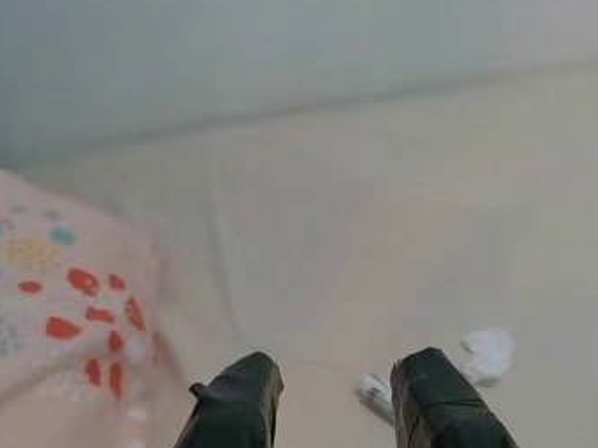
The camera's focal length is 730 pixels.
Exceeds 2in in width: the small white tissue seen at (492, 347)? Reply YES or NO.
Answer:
NO
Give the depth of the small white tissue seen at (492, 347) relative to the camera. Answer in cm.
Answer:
Approximately 64cm
